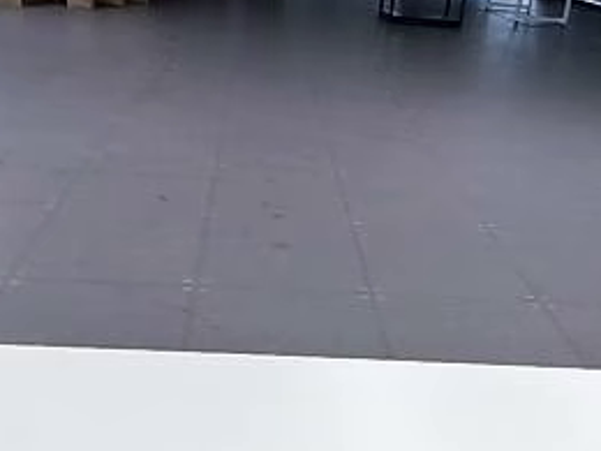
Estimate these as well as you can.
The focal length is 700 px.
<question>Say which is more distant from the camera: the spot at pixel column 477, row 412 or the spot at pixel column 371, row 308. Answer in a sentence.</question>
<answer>Of the spot at pixel column 477, row 412 and the spot at pixel column 371, row 308, the one farther from the camera is the spot at pixel column 371, row 308.</answer>
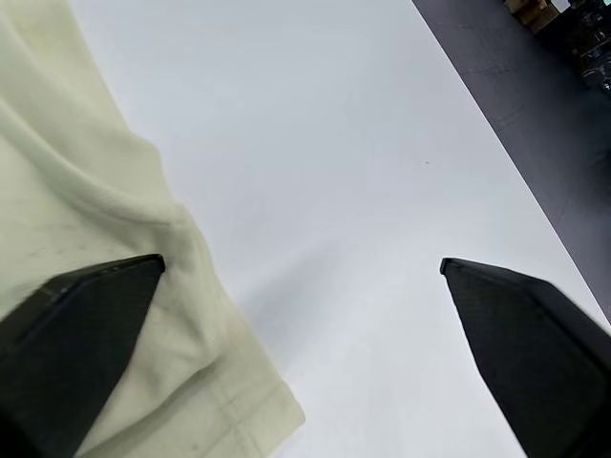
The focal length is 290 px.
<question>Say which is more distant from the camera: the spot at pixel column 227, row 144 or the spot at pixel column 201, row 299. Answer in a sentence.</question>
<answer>Of the spot at pixel column 227, row 144 and the spot at pixel column 201, row 299, the one farther from the camera is the spot at pixel column 227, row 144.</answer>
